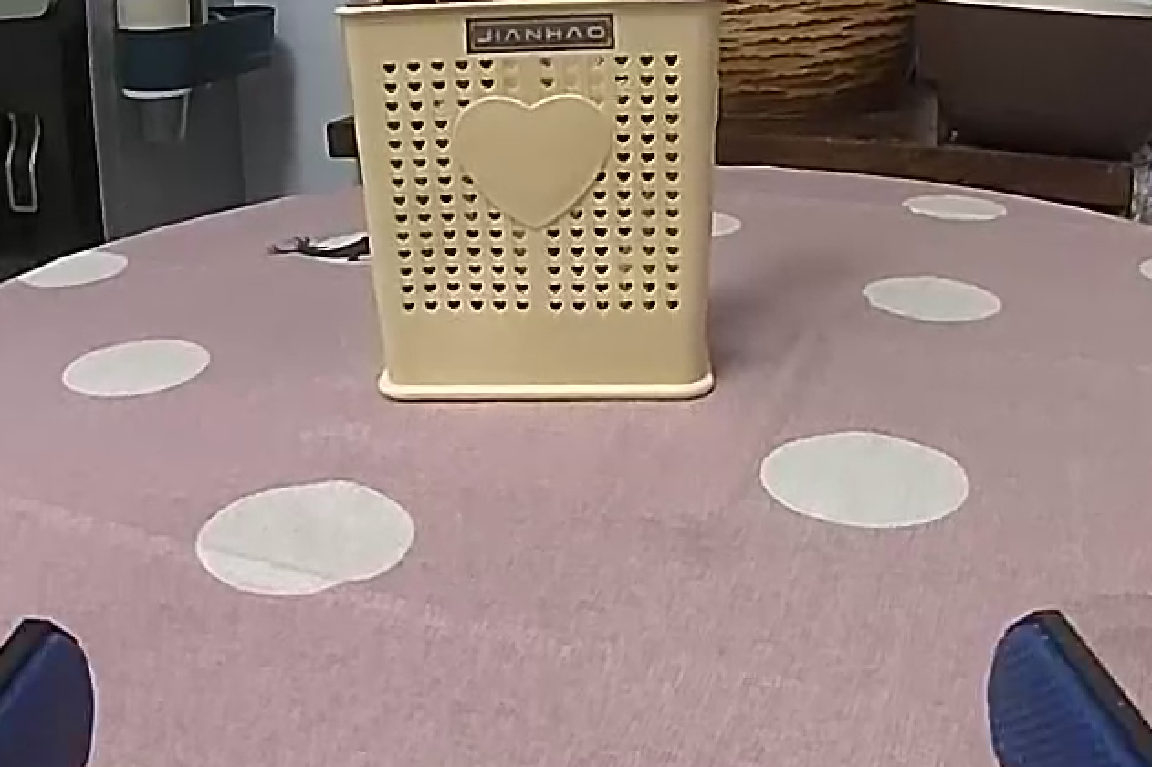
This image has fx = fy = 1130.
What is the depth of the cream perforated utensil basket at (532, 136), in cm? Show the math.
Actual size ≈ 12.9 cm
Opposite edges: (366, 194), (711, 194)
Apparent size = 711 − 366 = 345 px
Depth = focal length × actual size ÷ apparent size = 1130 × 12.9 ÷ 345 = 42.3 cm
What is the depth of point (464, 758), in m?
0.243
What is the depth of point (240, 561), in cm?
33.0
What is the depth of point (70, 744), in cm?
10.3
